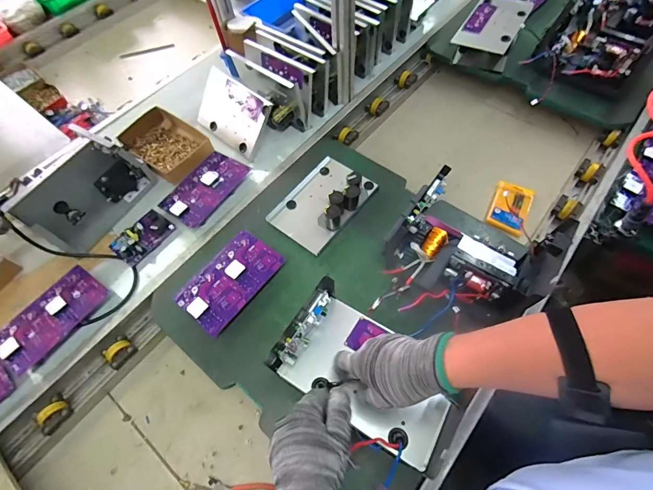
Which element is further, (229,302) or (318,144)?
(318,144)

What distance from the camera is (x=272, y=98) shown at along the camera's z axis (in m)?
0.918

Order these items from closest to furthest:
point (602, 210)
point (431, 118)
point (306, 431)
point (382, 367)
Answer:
point (306, 431) < point (382, 367) < point (602, 210) < point (431, 118)

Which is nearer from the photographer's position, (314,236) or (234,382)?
(234,382)

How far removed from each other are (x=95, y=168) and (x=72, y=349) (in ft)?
1.289

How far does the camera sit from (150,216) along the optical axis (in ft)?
2.663

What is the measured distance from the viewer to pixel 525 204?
34.35 inches

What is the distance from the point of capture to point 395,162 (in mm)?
983

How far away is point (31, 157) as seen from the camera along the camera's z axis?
36.52 inches

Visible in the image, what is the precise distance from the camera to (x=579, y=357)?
0.300m

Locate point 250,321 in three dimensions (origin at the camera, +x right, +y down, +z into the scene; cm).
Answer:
(-14.6, 14.7, 66.9)

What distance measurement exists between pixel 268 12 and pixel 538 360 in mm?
1266

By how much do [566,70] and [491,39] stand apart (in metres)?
0.212

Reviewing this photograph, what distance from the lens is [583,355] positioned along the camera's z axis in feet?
0.979

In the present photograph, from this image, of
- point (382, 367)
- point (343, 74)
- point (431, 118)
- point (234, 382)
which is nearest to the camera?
point (382, 367)

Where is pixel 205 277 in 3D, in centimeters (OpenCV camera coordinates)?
(-24.3, 6.5, 70.7)

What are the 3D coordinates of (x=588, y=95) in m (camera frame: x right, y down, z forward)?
(0.679, -0.389, 0.913)

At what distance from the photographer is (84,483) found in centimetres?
62.8

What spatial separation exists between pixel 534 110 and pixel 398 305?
736mm

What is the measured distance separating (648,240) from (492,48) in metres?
0.609

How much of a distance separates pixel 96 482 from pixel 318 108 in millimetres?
934

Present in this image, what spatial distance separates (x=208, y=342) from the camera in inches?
25.54
